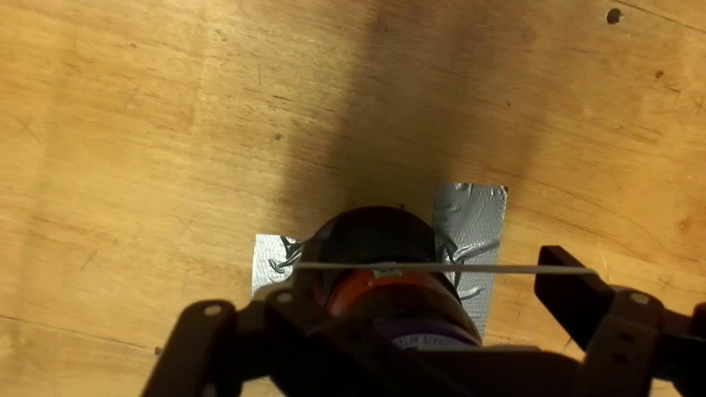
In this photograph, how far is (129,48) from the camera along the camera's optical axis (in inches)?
9.48

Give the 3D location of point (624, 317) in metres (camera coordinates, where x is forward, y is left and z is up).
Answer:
(0.103, -0.068, -0.030)

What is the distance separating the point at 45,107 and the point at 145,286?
12.5cm

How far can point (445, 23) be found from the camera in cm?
24.9

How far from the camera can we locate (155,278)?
10.55 inches

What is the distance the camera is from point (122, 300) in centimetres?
27.0

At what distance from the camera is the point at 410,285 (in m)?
0.18

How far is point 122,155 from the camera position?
0.828 ft

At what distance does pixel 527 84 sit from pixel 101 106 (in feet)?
0.87

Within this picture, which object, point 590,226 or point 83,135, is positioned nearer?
point 83,135

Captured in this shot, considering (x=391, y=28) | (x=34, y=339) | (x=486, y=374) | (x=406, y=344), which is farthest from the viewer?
(x=34, y=339)

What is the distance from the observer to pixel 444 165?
10.42 inches

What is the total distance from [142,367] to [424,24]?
0.29m

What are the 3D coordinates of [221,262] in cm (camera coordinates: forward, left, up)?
(26.8, 8.9, -4.1)

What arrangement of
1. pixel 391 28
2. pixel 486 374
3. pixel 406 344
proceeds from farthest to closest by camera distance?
1. pixel 391 28
2. pixel 406 344
3. pixel 486 374

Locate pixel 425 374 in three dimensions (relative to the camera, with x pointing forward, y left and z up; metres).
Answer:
(0.077, -0.013, -0.033)

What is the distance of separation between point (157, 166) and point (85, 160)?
0.04 metres

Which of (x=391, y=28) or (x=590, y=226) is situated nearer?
(x=391, y=28)

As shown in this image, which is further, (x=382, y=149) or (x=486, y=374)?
(x=382, y=149)

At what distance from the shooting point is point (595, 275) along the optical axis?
0.428 ft

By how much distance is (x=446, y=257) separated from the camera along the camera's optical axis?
0.27 m

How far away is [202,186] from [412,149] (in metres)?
0.14

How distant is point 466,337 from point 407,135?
143 millimetres
